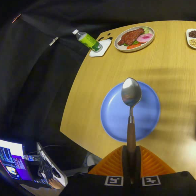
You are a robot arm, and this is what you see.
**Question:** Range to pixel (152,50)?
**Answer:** ~35.5cm

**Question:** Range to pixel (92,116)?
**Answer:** ~44.5cm

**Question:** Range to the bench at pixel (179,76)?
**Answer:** ~25.6cm

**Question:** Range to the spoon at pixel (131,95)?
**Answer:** ~17.3cm

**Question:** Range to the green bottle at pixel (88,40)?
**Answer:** ~51.6cm

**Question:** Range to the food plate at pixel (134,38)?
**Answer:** ~41.3cm

